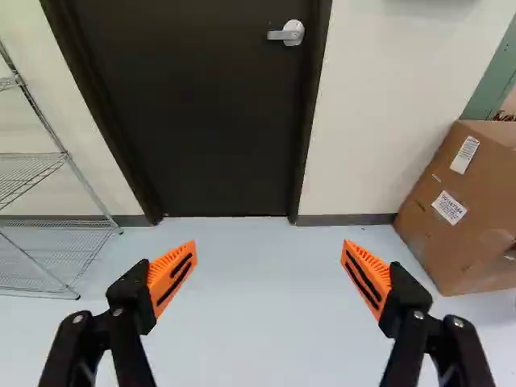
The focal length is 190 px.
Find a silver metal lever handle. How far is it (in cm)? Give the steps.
Location: (293, 32)
Endpoints: (268, 32), (304, 32)
Apparent size = 304 - 268 = 36 px
Real size ≈ 13.8 cm
Depth = focal length × real size / apparent size = 190 × 13.8 / 36 = 72.8 cm
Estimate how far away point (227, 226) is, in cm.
125.5
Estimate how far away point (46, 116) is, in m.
0.90
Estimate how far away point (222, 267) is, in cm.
102.7
